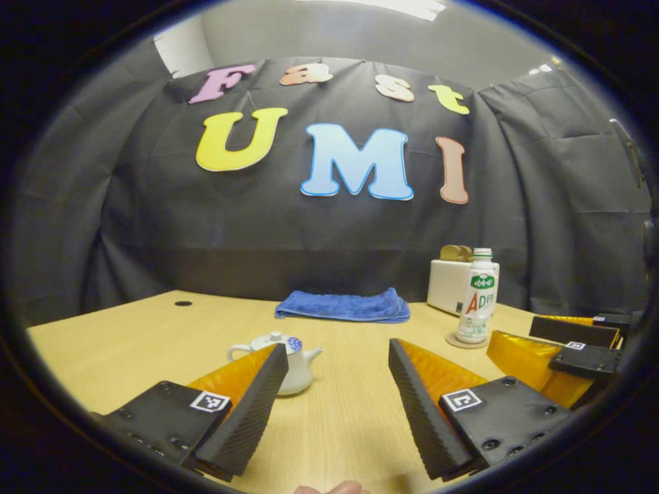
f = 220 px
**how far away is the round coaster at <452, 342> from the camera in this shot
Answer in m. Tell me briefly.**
The round coaster at <452, 342> sits about 0.350 m away.

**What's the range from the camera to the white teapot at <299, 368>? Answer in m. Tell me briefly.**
About 0.223 m.

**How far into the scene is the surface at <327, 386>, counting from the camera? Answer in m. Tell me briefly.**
Estimated at 0.238 m.

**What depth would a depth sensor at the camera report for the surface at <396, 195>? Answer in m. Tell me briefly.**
About 0.685 m.

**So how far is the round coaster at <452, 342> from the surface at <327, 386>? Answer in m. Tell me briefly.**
Roughly 0.273 m in a straight line.

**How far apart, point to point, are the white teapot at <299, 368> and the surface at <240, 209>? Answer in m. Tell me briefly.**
~0.592 m

